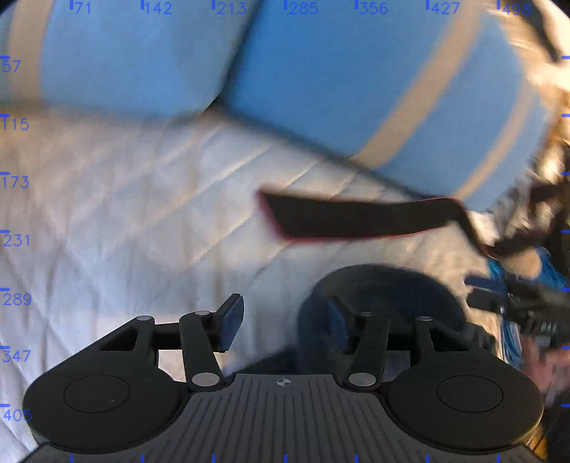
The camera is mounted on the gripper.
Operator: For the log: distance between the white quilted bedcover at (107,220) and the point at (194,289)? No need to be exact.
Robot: Approx. 8 cm.
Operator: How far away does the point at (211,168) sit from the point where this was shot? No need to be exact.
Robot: Approx. 22 cm.
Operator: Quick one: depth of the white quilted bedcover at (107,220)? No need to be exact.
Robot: Approx. 16 cm.
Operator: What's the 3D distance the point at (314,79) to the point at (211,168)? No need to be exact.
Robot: Approx. 14 cm.
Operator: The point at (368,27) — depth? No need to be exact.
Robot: Approx. 19 cm.
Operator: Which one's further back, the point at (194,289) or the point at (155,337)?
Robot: The point at (194,289).
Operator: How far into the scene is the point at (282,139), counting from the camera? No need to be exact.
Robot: Approx. 28 cm.
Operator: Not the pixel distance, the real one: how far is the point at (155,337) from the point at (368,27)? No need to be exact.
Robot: Approx. 29 cm.
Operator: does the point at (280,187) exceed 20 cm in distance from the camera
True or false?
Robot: True.
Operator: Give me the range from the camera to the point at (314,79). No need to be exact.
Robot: Approx. 23 cm.
